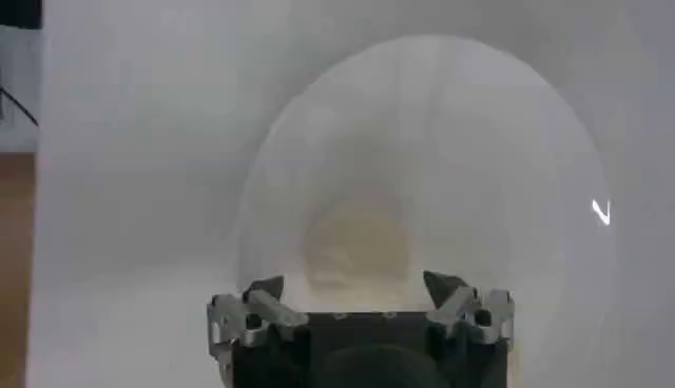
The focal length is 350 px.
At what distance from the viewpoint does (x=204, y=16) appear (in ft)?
0.757

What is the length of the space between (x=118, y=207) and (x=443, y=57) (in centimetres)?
25.6

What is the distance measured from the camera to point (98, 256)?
0.222 metres

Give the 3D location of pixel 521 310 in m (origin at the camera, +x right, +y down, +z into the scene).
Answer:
(0.152, 0.094, 0.287)

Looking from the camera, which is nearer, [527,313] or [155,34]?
[155,34]

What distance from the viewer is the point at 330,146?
248mm

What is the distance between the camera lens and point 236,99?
0.234m

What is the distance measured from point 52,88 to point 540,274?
0.384 metres

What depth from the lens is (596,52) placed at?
0.288 meters

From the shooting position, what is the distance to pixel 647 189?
30.1 cm

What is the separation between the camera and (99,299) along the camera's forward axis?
22.3 centimetres

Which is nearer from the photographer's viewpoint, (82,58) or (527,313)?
(82,58)

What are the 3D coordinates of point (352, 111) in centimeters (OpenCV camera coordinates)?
(0.9, -6.4, 25.0)

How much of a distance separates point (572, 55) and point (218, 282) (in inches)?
13.07

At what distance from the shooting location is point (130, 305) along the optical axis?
0.227m

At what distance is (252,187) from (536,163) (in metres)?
0.231
